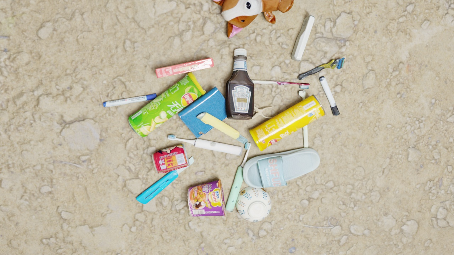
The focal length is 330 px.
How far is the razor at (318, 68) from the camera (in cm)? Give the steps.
Opposite edges: (299, 74), (344, 62)
Actual span parallel to the image plane ≈ 13.8 cm
Apparent span = √((344 − 299)² + (74 − 62)²) = 47 px
Distance = focal length × actual span / apparent span = 330 × 13.8 / 47 = 96.9 cm
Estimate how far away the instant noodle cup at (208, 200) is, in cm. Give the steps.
Opposite edges: (187, 198), (224, 198)
Actual span parallel to the image plane ≈ 10.7 cm
Apparent span = 224 − 187 = 37 px
Distance = focal length × actual span / apparent span = 330 × 10.7 / 37 = 95.4 cm
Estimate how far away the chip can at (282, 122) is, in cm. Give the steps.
Opposite edges: (254, 141), (320, 104)
Actual span parallel to the image plane ≈ 21.8 cm
Apparent span = √((320 − 254)² + (141 − 104)²) = 76 px
Distance = focal length × actual span / apparent span = 330 × 21.8 / 76 = 94.7 cm
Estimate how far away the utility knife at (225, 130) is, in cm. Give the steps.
Opposite edges: (198, 114), (247, 141)
Actual span parallel to the image plane ≈ 16.0 cm
Apparent span = √((247 − 198)² + (141 − 114)²) = 56 px
Distance = focal length × actual span / apparent span = 330 × 16.0 / 56 = 94.3 cm
